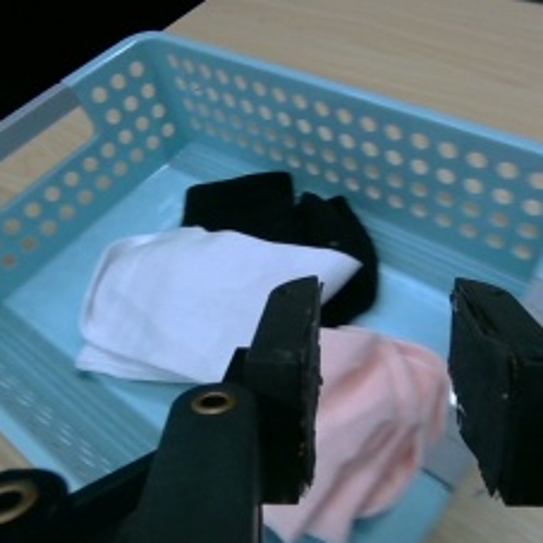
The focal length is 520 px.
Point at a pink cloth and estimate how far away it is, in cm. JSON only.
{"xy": [381, 405], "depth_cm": 22.5}
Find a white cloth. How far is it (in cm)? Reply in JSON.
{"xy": [182, 285], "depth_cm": 25.3}
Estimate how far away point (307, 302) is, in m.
0.093
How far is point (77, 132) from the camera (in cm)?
42.1
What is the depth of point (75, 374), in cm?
27.9
